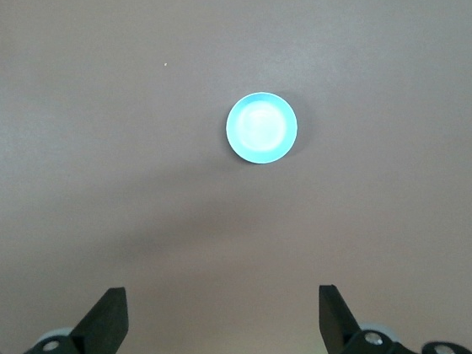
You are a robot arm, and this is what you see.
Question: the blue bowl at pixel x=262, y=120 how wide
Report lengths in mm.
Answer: 125 millimeters

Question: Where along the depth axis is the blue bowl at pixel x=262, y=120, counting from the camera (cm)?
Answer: 59.0 centimeters

